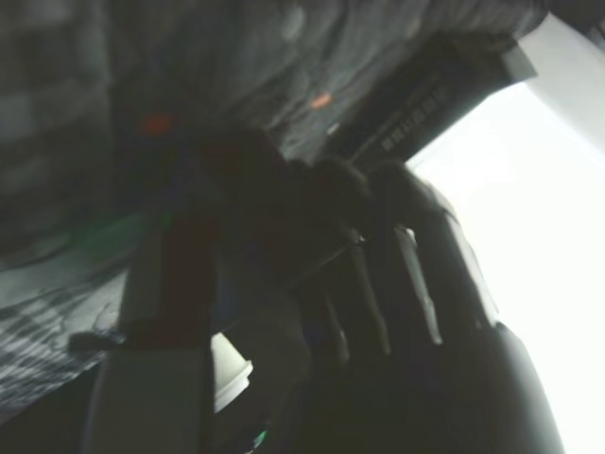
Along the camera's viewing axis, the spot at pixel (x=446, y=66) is 13 cm out.
